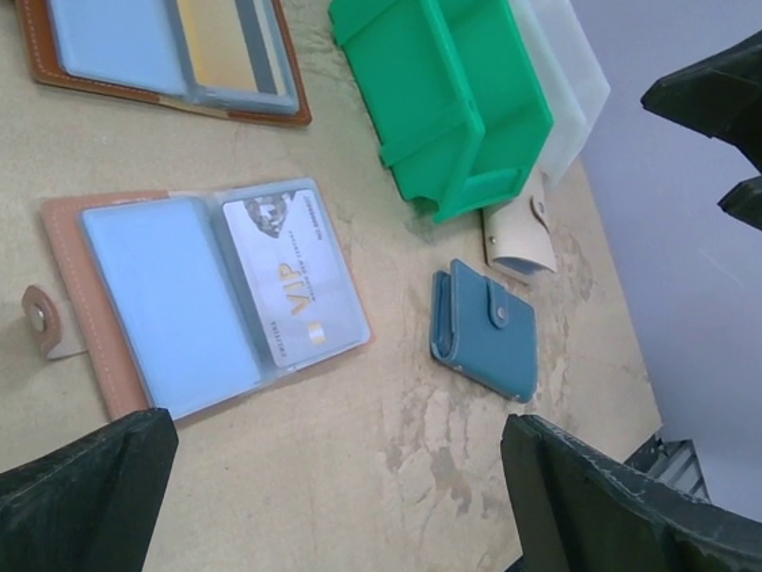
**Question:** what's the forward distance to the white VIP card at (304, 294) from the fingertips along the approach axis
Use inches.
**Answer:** 5.3 inches from the fingertips.

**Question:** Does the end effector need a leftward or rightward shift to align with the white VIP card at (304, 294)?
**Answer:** It's left for the white VIP card at (304, 294).

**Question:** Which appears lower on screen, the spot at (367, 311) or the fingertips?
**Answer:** In the shot, the fingertips appear lower than the spot at (367, 311).

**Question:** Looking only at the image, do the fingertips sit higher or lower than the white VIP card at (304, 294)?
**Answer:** The fingertips are lower in the image.

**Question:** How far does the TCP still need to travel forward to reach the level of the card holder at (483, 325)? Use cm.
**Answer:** 19.9 centimetres more.

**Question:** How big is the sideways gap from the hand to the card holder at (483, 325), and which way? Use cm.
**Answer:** 9.2 centimetres to the right, roughly.

